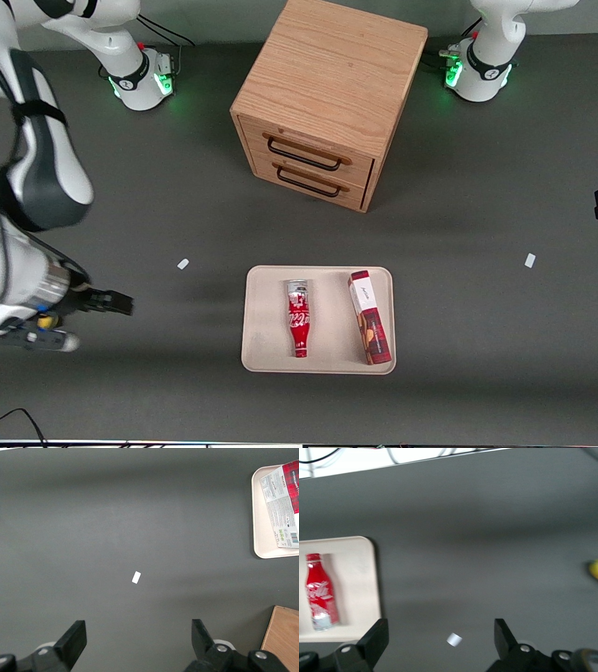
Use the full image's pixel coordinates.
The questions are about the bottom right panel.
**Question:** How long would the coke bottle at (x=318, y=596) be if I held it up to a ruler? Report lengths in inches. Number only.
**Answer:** 7.2

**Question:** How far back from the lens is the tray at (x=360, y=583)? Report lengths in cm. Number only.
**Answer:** 45.4

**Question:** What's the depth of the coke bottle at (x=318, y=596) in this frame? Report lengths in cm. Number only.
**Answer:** 41.8

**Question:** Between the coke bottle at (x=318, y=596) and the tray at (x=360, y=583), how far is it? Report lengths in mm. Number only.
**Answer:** 93

